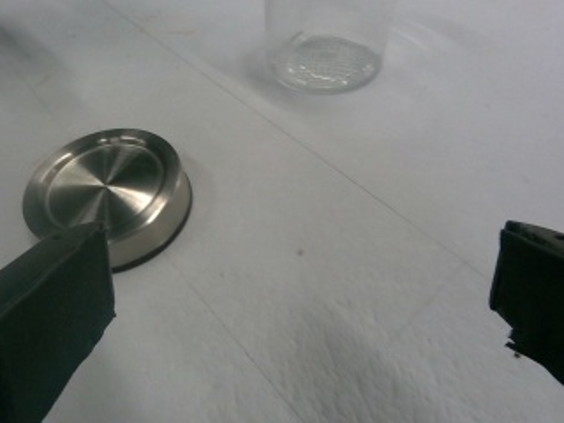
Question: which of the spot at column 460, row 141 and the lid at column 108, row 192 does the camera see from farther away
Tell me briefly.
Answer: Looks like the spot at column 460, row 141.

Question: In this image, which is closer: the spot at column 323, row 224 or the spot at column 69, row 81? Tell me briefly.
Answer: the spot at column 323, row 224

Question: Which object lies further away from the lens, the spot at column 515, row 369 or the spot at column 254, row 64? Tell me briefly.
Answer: The spot at column 254, row 64, I'd say.

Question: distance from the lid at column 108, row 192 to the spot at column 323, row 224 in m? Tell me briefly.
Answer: Looks like 0.098 m.

